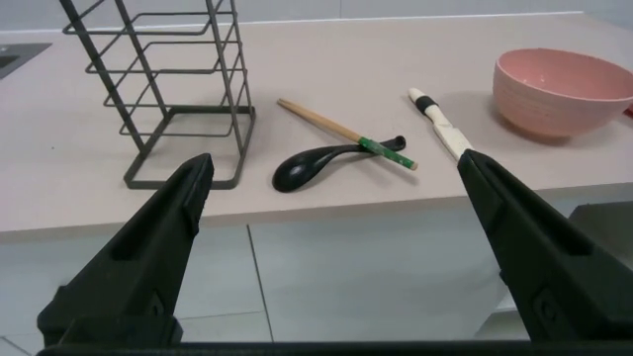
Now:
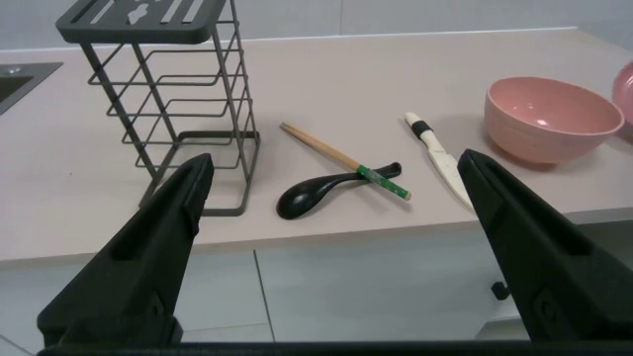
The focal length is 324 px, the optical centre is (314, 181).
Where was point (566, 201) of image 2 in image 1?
[582, 175]
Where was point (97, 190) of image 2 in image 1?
[81, 164]
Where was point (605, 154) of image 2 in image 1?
[620, 130]
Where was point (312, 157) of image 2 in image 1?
[310, 131]
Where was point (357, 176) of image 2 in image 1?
[359, 148]
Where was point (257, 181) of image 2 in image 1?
[252, 155]
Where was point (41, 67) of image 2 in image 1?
[27, 47]
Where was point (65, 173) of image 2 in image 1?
[48, 148]
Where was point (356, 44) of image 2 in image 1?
[356, 27]
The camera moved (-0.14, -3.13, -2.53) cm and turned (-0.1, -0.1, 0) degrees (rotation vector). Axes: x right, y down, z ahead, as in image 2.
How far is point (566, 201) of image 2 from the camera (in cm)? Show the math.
Same point in image 1: (582, 175)
Lens distortion: small
Corrected for the turn = (582, 175) rotated by (0.1, 0.1, 0) degrees = (583, 174)
Disparity in y = 174 − 201 = -27 px
Pixels from centre = 174 − 181 = -7 px
Depth = (focal length × move down − pixels from centre × move ahead) ÷ disparity = (324 × (-3.13) − (-7) × (-2.53)) ÷ (-27) = (-1014.12 − 17.71) ÷ (-27) = -1031.83 ÷ (-27) = 38.2 cm
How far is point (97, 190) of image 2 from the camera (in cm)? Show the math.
Same point in image 1: (81, 164)
Lens distortion: small
Corrected for the turn = (81, 164) rotated by (0.1, 0.1, 0) degrees = (82, 163)
Disparity in y = 163 − 190 = -27 px
Pixels from centre = 163 − 181 = -18 px
Depth = (focal length × move down − pixels from centre × move ahead) ÷ disparity = (324 × (-3.13) − (-18) × (-2.53)) ÷ (-27) = (-1014.12 − 45.54) ÷ (-27) = -1059.66 ÷ (-27) = 39.2 cm
